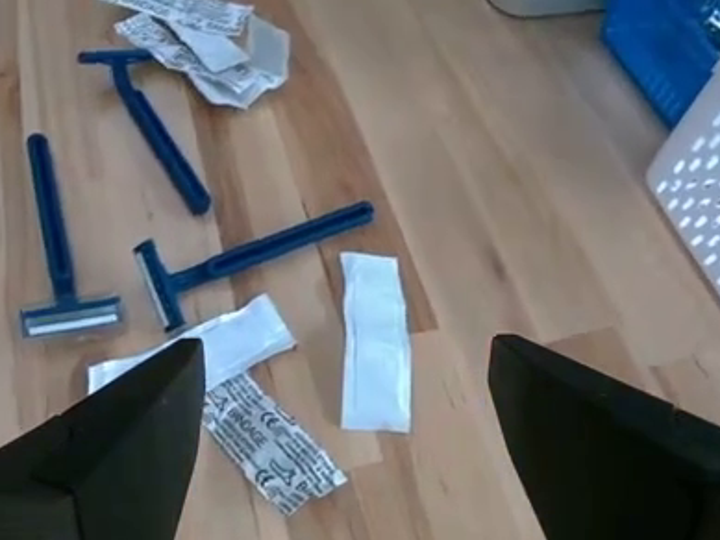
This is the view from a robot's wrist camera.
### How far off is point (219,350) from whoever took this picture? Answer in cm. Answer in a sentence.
The range from the camera to point (219,350) is 25.3 centimetres.

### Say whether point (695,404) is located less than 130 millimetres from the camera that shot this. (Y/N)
N.

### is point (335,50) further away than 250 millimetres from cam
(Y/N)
Y.

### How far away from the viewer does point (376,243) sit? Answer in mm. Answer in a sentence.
From the viewpoint of this photo, point (376,243) is 296 millimetres away.

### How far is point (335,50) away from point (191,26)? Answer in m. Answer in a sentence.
Point (335,50) and point (191,26) are 0.087 metres apart.

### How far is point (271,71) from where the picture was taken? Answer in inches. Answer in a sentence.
In this image, the depth of point (271,71) is roughly 12.8 inches.

